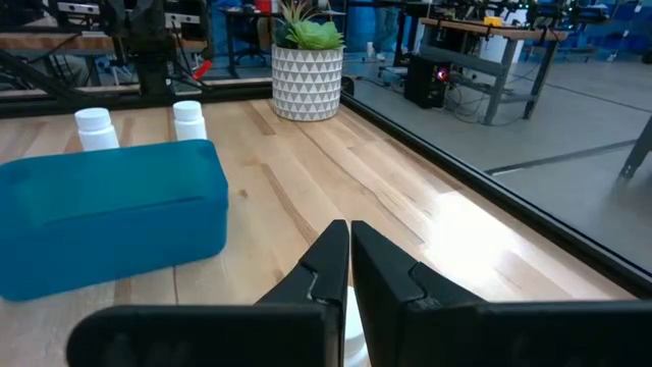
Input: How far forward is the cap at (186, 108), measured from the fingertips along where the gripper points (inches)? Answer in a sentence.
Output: The fingertips would draw level with the cap at (186, 108) after a forward move of 14.0 inches.
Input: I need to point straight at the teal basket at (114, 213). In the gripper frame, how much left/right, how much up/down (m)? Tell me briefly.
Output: The gripper should go 0.164 metres left and 0.051 metres down.
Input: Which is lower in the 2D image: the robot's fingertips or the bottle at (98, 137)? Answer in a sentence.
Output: The robot's fingertips are lower in the 2D image.
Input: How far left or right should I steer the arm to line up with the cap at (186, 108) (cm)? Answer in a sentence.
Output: Measured sideways from the fingers, the position of the cap at (186, 108) is 19.8 centimetres left.
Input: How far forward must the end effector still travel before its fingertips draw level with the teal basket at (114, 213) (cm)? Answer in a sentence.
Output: Moving straight along its axis, the tool tip reaches the level of the teal basket at (114, 213) after 12.0 centimetres.
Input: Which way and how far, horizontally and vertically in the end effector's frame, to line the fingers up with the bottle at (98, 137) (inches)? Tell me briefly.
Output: Shift 11.6 inches left and 1.5 inches down.
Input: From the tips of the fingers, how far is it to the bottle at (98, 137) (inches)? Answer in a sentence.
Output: The gap from the gripper tips to the bottle at (98, 137) is around 16.8 inches.
